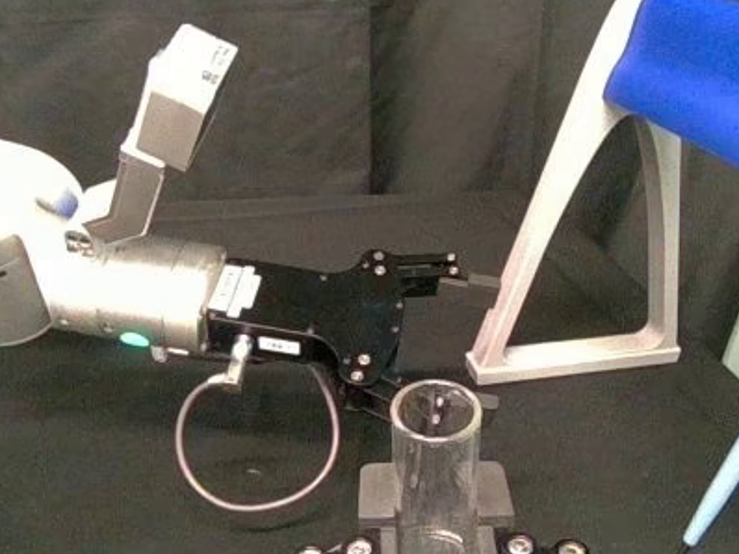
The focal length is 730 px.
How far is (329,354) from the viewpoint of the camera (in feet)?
1.23

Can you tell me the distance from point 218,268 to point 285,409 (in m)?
0.15

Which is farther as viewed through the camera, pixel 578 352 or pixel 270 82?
pixel 270 82

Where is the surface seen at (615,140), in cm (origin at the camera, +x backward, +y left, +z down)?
(-87.2, -29.7, -16.5)

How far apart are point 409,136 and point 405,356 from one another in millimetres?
354

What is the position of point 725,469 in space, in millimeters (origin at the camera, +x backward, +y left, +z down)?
(-306, -149, 80)

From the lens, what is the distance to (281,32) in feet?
2.45

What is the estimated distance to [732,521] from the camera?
0.43 metres

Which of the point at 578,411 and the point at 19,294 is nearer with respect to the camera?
the point at 19,294

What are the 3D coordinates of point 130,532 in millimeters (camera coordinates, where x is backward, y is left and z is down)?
(-399, 128, 137)

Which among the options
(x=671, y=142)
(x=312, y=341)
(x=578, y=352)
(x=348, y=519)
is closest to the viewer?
(x=312, y=341)

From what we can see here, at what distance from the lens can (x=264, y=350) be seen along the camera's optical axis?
1.236ft

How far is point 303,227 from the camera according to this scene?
768 mm

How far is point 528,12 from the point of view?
778 millimetres

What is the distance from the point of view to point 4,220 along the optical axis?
1.164 ft

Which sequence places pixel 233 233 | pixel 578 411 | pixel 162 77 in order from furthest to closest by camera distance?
pixel 233 233
pixel 578 411
pixel 162 77

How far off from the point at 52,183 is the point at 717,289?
82.6 centimetres

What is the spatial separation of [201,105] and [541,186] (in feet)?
0.90

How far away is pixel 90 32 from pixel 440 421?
2.316 feet

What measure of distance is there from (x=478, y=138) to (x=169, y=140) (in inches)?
24.15

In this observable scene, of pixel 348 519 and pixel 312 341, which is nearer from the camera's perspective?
pixel 312 341

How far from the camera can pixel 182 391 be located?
50.6cm

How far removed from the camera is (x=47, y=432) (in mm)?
465
